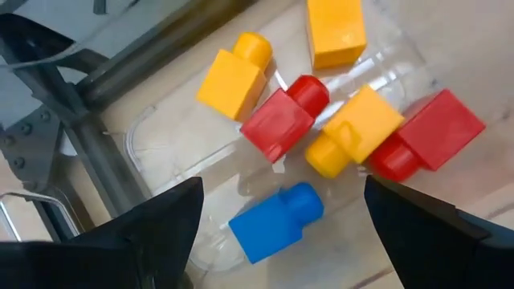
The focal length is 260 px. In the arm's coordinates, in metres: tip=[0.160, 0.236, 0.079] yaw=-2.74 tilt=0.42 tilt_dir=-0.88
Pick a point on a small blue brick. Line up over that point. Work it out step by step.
Small blue brick: pixel (278, 221)
Spot straight below the gripper: (287, 178)
Error right in the image ≈ -0.006 m
Error up in the image ≈ -0.026 m
Image right, in the arm's axes = (cos(yaw), sin(yaw)) = (cos(-2.74), sin(-2.74)) = (-0.920, -0.391)
Image up, in the arm's axes = (-sin(yaw), cos(yaw)) = (0.391, -0.920)
Move = error right · image right + error up · image up = -0.006 · (-0.920, -0.391) + (-0.026) · (0.391, -0.920) = (-0.005, 0.026) m
Target = tip + move = (0.160, 0.236) + (-0.005, 0.026) = (0.155, 0.262) m
Distance to move = √((-0.005)² + 0.026²) = 0.026 m
Lined up to begin with (within 0.02 m)? 0.026 ≥ 0.02, so no
